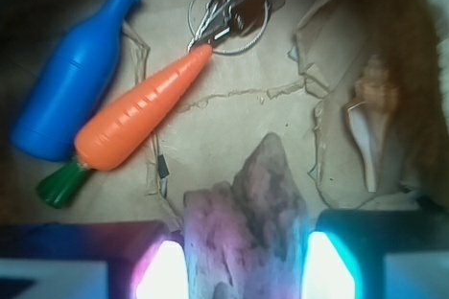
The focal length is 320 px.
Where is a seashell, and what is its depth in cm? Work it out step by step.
Pixel: (370, 112)
Endpoints: (345, 116), (388, 127)
Span in the image = √((388 − 345)² + (127 − 116)²) = 44 px
True span ≈ 2.7 cm
Depth = focal length × true span ÷ span in the image = 320 × 2.7 ÷ 44 = 19.6 cm
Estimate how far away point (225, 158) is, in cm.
21.0
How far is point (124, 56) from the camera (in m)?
0.20
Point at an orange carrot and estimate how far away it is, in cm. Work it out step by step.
Pixel: (125, 124)
Endpoints: (83, 163), (201, 46)
Span in the image = √((201 − 83)² + (163 − 46)²) = 166 px
True span ≈ 9.5 cm
Depth = focal length × true span ÷ span in the image = 320 × 9.5 ÷ 166 = 18.3 cm
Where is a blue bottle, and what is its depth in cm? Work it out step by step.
Pixel: (74, 80)
Endpoints: (53, 53), (109, 83)
Span in the image = √((109 − 53)² + (83 − 53)²) = 64 px
True span ≈ 3.3 cm
Depth = focal length × true span ÷ span in the image = 320 × 3.3 ÷ 64 = 16.5 cm
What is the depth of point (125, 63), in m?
0.20
